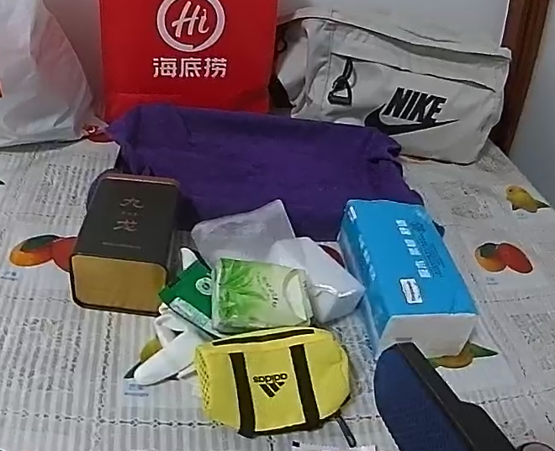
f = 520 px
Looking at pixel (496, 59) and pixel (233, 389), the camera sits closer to pixel (233, 389).
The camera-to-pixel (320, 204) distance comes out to 59.0 centimeters.
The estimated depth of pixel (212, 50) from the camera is 63.5 centimeters.
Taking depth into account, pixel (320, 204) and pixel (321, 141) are 13.2 centimeters apart.
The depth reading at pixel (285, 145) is 67.9 centimeters.
